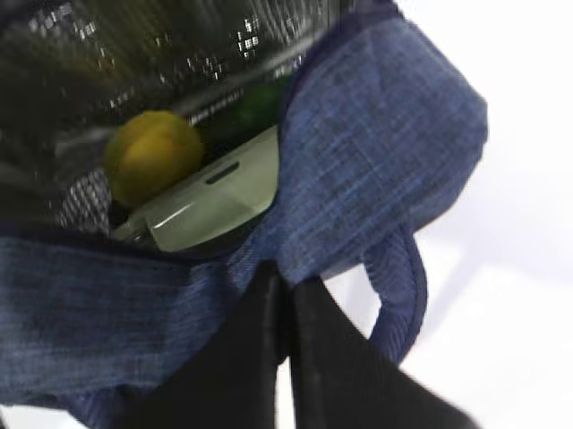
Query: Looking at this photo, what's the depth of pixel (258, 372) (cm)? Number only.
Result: 6.9
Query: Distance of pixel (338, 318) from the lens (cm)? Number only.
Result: 8.7
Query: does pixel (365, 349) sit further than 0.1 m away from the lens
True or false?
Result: false
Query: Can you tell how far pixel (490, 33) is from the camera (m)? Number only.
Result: 0.354
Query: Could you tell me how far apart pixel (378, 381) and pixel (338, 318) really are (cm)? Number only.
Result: 2.1
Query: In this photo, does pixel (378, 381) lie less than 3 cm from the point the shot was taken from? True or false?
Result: false
